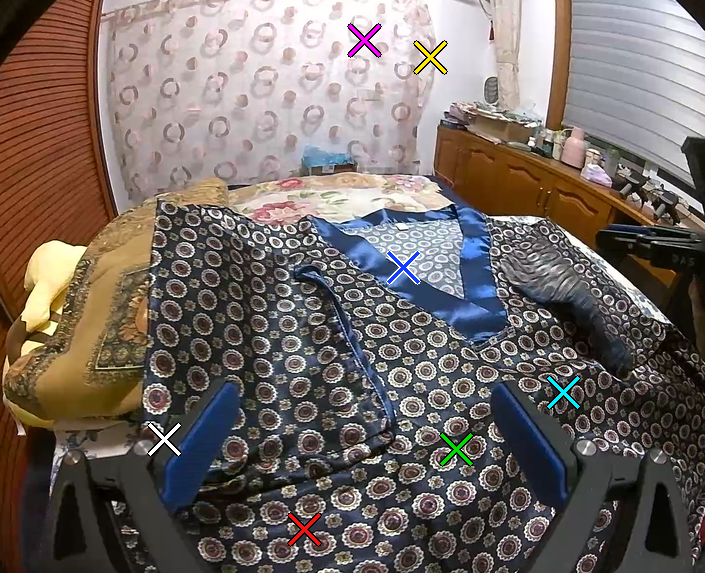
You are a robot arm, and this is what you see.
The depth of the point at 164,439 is 64 mm.
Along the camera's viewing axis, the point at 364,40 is 1536 mm out.
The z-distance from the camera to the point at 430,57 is 1676 mm.
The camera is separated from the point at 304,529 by 116 mm.
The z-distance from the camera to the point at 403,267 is 308 mm.
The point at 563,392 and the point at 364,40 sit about 2209 mm from each other.
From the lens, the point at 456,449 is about 145 mm away.
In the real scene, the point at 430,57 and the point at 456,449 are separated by 2382 mm, point to point.
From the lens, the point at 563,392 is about 164 mm away.
